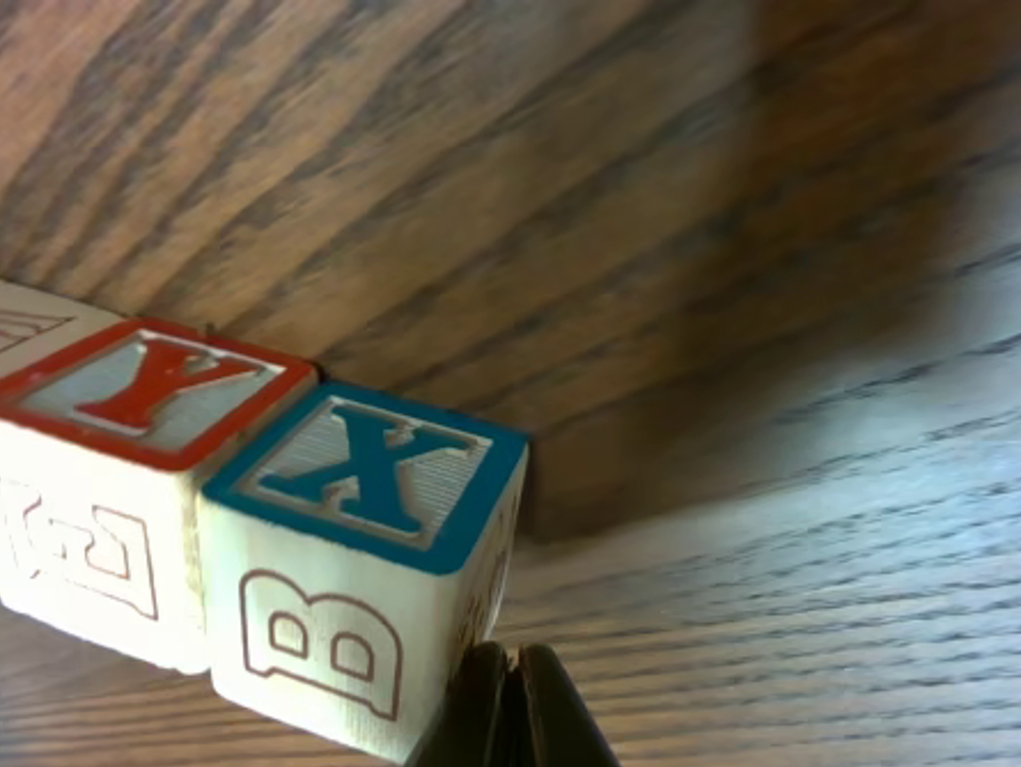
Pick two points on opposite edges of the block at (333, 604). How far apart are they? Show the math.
Real span ≈ 4.0 cm
Edge pixels: (298, 724), (395, 398)
Span in the image = sqrt((395 - 298)^2 + (724 - 398)^2) = 340 px
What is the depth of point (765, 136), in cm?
6.8
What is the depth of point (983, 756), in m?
0.102
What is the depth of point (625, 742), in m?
0.126
